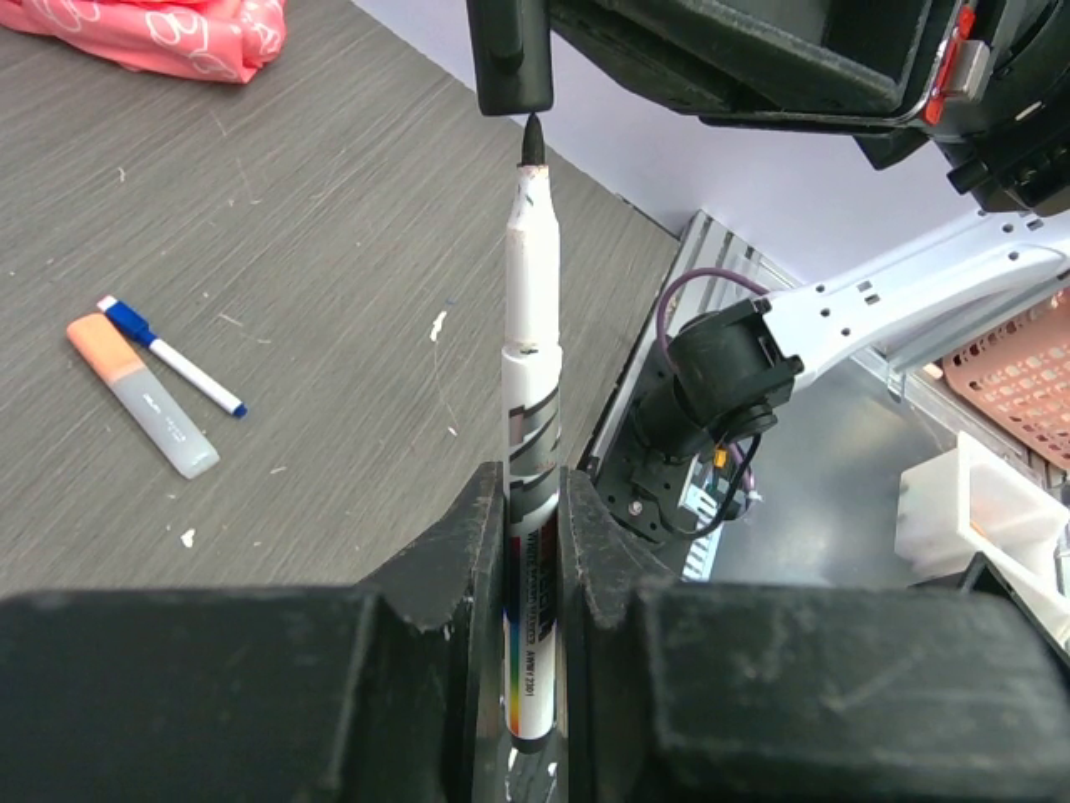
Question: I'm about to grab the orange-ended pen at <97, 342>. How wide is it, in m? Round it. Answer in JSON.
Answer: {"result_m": 0.02}

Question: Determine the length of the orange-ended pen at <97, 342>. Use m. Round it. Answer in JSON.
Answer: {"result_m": 0.12}

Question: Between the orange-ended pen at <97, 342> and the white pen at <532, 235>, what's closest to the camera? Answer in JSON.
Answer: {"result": "white pen"}

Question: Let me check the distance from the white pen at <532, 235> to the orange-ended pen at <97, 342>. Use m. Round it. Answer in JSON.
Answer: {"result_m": 0.39}

